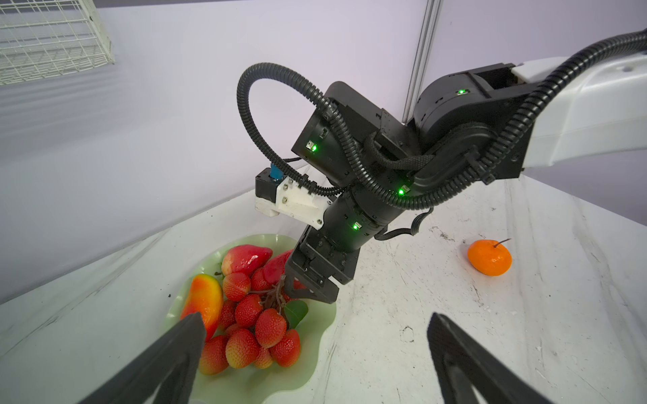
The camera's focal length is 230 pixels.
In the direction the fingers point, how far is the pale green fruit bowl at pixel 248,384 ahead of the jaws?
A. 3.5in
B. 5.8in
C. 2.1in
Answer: A.
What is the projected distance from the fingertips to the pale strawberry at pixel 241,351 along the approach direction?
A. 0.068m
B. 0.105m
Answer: B.
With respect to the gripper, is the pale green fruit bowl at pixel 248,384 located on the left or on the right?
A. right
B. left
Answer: B.
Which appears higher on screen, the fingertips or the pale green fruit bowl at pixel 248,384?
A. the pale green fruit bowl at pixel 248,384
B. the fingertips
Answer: B.
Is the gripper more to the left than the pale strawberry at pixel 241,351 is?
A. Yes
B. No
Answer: B.
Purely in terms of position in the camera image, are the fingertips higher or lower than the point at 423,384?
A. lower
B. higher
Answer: B.
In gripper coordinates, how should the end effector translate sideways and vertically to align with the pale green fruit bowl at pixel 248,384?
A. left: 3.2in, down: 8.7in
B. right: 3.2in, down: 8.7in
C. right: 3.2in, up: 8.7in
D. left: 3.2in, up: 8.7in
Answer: A.
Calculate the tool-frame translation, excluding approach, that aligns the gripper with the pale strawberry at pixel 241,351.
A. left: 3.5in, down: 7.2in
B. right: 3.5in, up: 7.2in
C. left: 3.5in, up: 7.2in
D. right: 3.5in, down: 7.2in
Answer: A.
